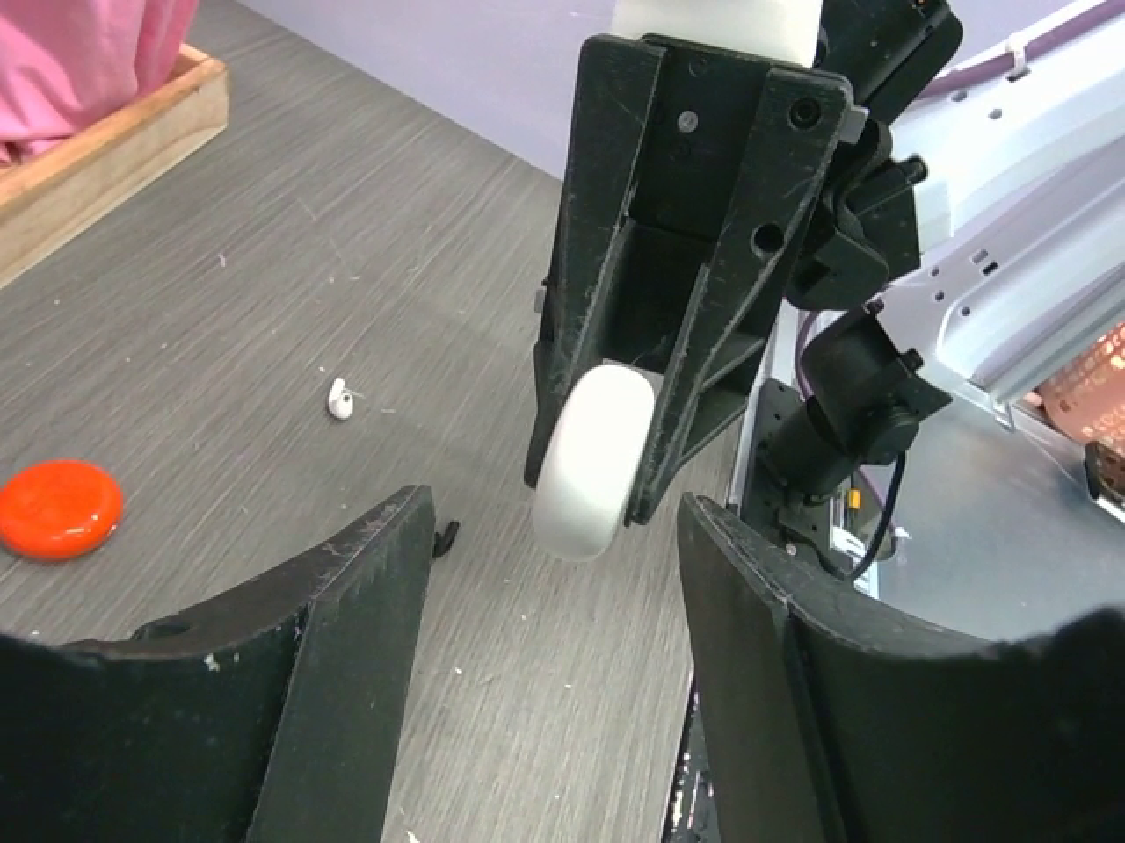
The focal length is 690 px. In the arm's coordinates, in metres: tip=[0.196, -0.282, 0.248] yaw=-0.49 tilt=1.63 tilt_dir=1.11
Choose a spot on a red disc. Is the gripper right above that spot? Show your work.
Red disc: at (57, 506)
Where the gripper would land: (536, 531)
Error right in the picture ≈ -0.172 m
Error up in the picture ≈ 0.094 m
Picture right, in the arm's axes = (cos(yaw), sin(yaw)) = (cos(-0.49), sin(-0.49)) = (0.882, -0.471)
Picture up, in the arm's axes = (-sin(yaw), cos(yaw)) = (0.471, 0.882)
Move = error right × picture right + error up × picture up = -0.172 × (0.882, -0.471) + 0.094 × (0.471, 0.882) = (-0.107, 0.164) m
Goal = tip + move = (0.196, -0.282) + (-0.107, 0.164) = (0.089, -0.118) m
Distance to move = √((-0.107)² + 0.164²) = 0.196 m
Lined up (within 0.02 m)? 0.196 ≥ 0.02, so no
